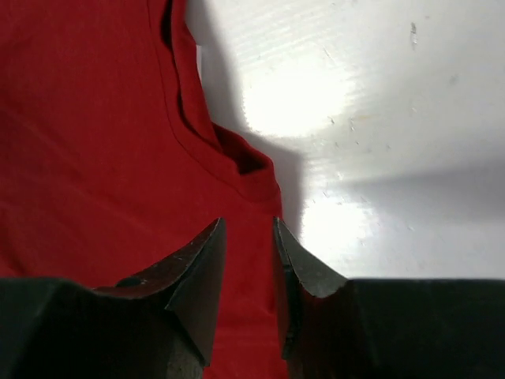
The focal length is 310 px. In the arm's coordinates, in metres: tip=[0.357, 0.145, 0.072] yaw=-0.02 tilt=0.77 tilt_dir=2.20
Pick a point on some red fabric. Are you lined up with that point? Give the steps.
Red fabric: at (118, 167)
Spot straight below the gripper: (300, 193)
Error right in the image ≈ -0.170 m
Error up in the image ≈ 0.000 m
Image right, in the arm's axes = (cos(yaw), sin(yaw)) = (cos(-0.02), sin(-0.02)) = (1.000, -0.020)
Image up, in the arm's axes = (-sin(yaw), cos(yaw)) = (0.020, 1.000)
Move = error right * image right + error up * image up = -0.170 * (1.000, -0.020) + 0.000 * (0.020, 1.000) = (-0.170, 0.003) m
Target = tip + move = (0.357, 0.145) + (-0.170, 0.003) = (0.187, 0.148) m
Distance to move = sqrt((-0.170)^2 + 0.003^2) = 0.170 m
Lined up (within 0.02 m)? 0.170 >= 0.02, so no
